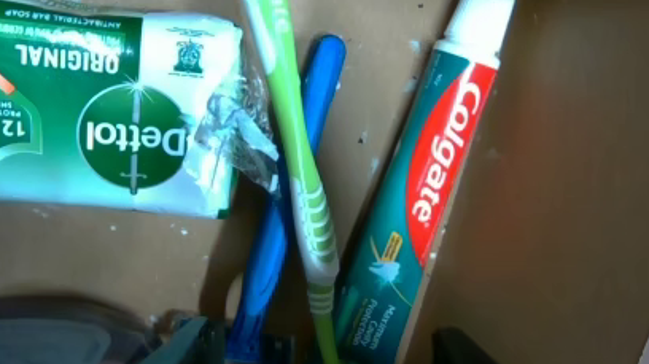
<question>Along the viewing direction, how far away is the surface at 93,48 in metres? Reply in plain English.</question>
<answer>The surface at 93,48 sits 0.125 m from the camera.</answer>
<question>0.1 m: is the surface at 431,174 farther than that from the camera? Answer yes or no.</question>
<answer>yes</answer>
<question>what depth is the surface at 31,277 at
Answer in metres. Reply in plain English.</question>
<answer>The surface at 31,277 is at a depth of 0.164 m.</answer>
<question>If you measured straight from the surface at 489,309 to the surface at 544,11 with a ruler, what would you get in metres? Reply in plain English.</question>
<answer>The actual distance between the surface at 489,309 and the surface at 544,11 is close to 0.096 m.</answer>
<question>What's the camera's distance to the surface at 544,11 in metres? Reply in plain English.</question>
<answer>The range from the camera to the surface at 544,11 is 0.161 m.</answer>
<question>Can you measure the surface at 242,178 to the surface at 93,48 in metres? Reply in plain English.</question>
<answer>In the real scene, the surface at 242,178 and the surface at 93,48 are separated by 0.063 m, point to point.</answer>
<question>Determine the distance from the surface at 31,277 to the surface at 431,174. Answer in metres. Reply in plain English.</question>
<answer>The real-world distance between the surface at 31,277 and the surface at 431,174 is approximately 0.132 m.</answer>
